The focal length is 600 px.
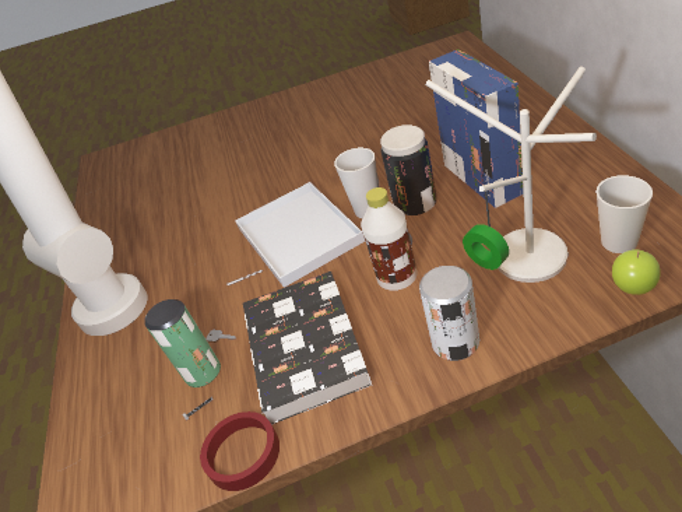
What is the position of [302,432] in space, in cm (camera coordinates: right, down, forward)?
(-4.7, 22.4, 77.5)

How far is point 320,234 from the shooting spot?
1.051 metres

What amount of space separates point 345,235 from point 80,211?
1.990ft

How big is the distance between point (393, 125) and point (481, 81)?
0.392 metres

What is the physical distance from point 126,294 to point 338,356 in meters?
0.400

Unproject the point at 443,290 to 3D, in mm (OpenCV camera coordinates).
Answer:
(127, 42, 725)

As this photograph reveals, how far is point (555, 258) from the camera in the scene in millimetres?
860

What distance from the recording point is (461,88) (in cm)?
91.0

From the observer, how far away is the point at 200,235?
1.137m

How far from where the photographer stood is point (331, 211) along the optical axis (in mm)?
1090

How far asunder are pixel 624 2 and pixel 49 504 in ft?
3.660

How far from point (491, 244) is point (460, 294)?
88mm

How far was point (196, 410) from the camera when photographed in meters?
0.838

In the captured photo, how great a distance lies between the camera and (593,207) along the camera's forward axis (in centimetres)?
93.7

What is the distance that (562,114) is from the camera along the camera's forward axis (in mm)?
1150

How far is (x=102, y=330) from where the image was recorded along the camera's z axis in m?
0.988

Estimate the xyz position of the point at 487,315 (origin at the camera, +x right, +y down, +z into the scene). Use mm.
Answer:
(209, 85, 834)
